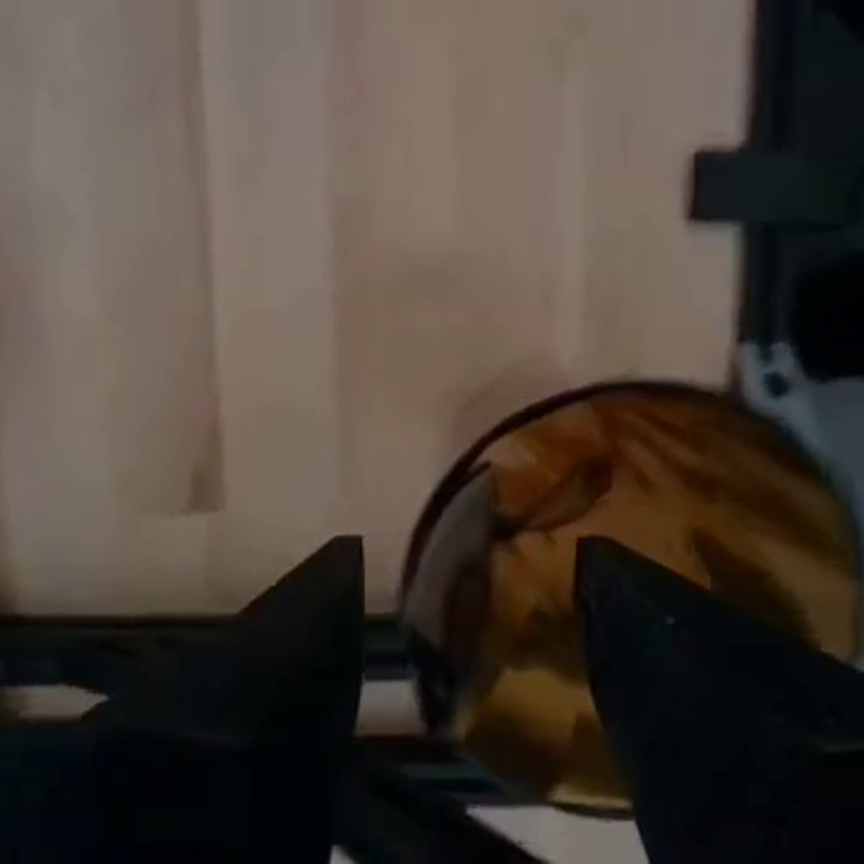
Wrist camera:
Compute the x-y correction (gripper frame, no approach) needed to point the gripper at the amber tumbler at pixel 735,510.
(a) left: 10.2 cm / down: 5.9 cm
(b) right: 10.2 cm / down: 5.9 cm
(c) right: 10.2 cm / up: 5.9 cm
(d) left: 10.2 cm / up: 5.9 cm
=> (b) right: 10.2 cm / down: 5.9 cm
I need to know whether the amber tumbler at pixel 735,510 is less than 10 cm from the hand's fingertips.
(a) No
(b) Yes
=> (a) No
